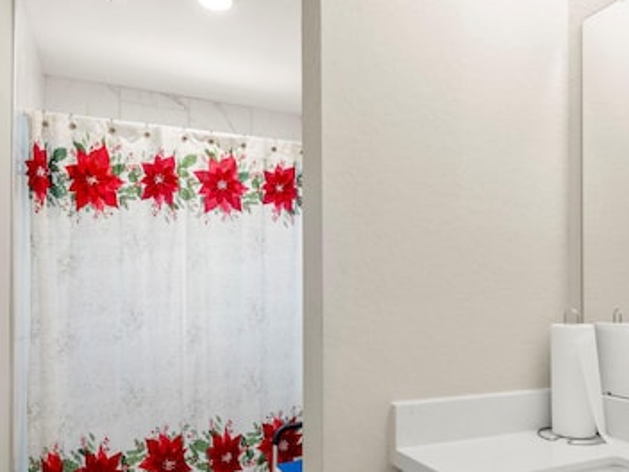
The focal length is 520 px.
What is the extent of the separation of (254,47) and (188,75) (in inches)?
19.0

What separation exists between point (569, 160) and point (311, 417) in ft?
3.27

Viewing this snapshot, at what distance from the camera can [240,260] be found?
2506mm

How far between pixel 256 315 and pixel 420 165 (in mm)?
1451

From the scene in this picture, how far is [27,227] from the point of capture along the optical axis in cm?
215

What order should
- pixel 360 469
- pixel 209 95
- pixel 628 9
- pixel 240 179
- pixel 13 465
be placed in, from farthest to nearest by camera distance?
pixel 209 95 → pixel 240 179 → pixel 13 465 → pixel 628 9 → pixel 360 469

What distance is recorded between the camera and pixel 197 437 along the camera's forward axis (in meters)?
2.34

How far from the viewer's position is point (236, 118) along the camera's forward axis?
10.4 ft

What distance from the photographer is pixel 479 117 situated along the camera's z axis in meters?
1.36

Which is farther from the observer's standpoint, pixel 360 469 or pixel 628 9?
pixel 628 9

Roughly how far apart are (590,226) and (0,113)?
178 centimetres

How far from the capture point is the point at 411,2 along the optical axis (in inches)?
51.6

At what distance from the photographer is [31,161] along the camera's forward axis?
2170 millimetres

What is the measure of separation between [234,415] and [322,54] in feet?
5.84

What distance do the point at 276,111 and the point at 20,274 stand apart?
1734 millimetres

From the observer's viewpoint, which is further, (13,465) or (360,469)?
(13,465)

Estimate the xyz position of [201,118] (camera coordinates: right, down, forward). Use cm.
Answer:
(-63, -65, 307)

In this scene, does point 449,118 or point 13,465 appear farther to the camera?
point 13,465

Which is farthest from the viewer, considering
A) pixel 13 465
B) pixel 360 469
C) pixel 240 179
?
pixel 240 179

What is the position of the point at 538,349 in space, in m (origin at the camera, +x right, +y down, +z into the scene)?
(0.61, 0.31, 1.36)

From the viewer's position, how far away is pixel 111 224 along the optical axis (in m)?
2.28

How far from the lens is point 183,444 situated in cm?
230

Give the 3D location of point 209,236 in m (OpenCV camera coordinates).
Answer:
(-0.48, 0.01, 2.45)
